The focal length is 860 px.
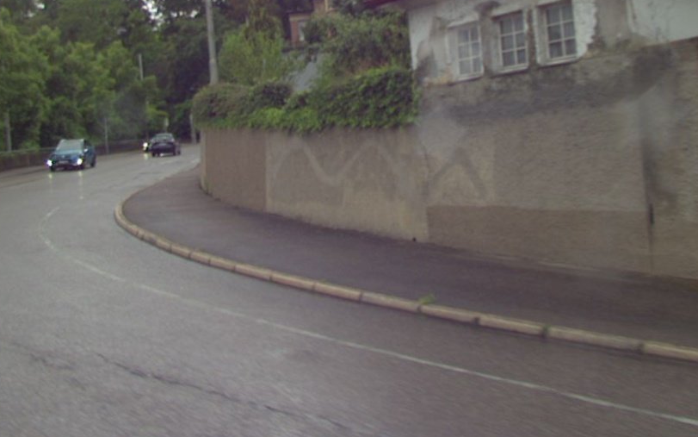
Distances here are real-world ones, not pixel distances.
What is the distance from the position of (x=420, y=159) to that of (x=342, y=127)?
6.72 feet

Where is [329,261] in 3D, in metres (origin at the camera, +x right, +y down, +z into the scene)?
(-0.30, 0.58, 12.27)

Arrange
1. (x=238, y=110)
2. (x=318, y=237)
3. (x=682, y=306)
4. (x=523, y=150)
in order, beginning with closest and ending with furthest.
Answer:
(x=682, y=306), (x=523, y=150), (x=318, y=237), (x=238, y=110)

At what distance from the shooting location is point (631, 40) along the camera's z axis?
10.8 metres

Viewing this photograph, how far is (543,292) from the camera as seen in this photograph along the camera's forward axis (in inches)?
394

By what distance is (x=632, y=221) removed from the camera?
11.1 m

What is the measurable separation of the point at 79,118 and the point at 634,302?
57472 mm

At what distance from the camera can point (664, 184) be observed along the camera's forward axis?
35.7ft

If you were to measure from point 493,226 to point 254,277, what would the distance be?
349cm

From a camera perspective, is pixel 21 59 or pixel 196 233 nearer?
pixel 196 233

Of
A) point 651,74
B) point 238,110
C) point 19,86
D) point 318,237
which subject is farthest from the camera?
point 19,86

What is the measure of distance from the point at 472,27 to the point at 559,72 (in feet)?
5.67

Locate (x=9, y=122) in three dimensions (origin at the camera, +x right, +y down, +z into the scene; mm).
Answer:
(-18272, -4964, 44515)

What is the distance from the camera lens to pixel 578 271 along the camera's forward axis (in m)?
11.2

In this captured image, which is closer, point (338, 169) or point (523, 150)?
point (523, 150)

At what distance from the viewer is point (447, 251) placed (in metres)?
12.9

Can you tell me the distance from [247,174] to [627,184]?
9.22 metres

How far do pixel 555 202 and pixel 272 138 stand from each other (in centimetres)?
704

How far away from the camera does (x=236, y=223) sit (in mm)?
16617

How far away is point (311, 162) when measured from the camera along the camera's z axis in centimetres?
1587

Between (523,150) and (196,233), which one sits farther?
(196,233)

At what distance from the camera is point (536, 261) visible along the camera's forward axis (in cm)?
1179

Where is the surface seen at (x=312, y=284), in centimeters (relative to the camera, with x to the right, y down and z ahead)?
(-47, 78, 1068)
